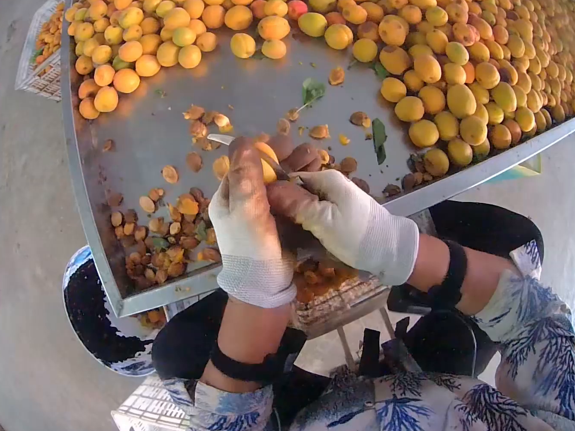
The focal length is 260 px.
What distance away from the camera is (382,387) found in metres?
0.262

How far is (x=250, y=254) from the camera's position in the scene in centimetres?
19.7

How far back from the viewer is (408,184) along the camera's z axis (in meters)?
0.338

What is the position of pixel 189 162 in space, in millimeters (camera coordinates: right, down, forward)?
(-138, -77, 351)

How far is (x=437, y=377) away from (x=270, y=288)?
269 millimetres

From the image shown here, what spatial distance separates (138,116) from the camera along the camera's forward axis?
0.362m

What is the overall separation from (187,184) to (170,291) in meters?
0.152

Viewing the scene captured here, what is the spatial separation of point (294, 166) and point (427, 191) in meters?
0.178

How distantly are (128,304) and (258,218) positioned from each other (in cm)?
26.2

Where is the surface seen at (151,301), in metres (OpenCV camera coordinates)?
(-0.181, 0.117, 0.306)

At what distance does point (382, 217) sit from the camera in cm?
19.9

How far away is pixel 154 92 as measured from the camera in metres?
0.365

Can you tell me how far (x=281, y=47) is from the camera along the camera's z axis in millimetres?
332

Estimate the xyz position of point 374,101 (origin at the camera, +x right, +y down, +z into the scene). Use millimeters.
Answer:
(132, -168, 351)

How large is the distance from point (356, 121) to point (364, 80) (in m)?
0.079

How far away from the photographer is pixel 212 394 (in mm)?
214

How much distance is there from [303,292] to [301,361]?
351 millimetres

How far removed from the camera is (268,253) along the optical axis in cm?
20.1
